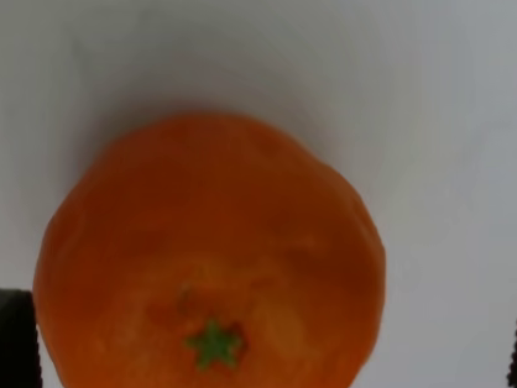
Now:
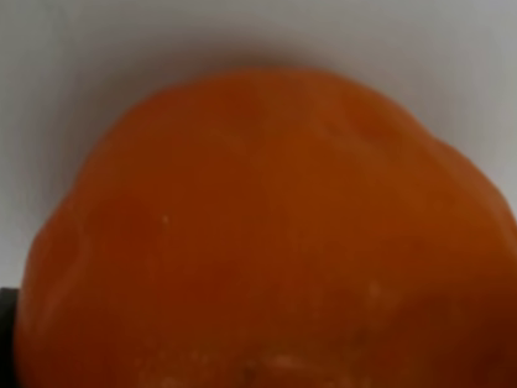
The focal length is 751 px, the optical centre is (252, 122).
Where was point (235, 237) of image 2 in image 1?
[197, 193]
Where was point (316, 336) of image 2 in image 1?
[243, 247]
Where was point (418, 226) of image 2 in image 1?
[305, 187]
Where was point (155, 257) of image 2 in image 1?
[150, 206]
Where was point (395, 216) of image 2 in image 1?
[291, 182]
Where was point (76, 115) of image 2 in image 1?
[100, 148]
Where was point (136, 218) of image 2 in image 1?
[139, 186]
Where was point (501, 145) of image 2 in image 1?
[394, 167]
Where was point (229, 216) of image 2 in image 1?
[193, 182]
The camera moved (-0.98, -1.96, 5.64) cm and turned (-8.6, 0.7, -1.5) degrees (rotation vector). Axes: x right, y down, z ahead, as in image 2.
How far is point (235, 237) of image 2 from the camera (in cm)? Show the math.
Same point in image 1: (197, 193)
Lens distortion: small
With the camera's turn undone = (197, 193) rotated by (8.6, -0.7, 1.5) degrees = (188, 78)
Shift in y = 78 - 237 = -159 px
Pixels from centre = 78 - 122 = -44 px
Depth = (focal length * move down - pixels from centre * move ahead) / shift = (751 * (-1.96) - (-44) * 5.64) / (-159) = (-1471.96 - (-248.16)) / (-159) = -1223.8 / (-159) = 7.7 cm
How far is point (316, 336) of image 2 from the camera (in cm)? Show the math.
Same point in image 1: (243, 247)
Lens distortion: small
With the camera's turn undone = (243, 247) rotated by (8.6, -0.7, 1.5) degrees = (232, 133)
Shift in y = 133 - 336 = -203 px
Pixels from centre = 133 - 122 = 11 px
Depth = (focal length * move down - pixels from centre * move ahead) / shift = (751 * (-1.96) - 11 * 5.64) / (-203) = (-1471.96 - 62.04) / (-203) = -1534 / (-203) = 7.6 cm
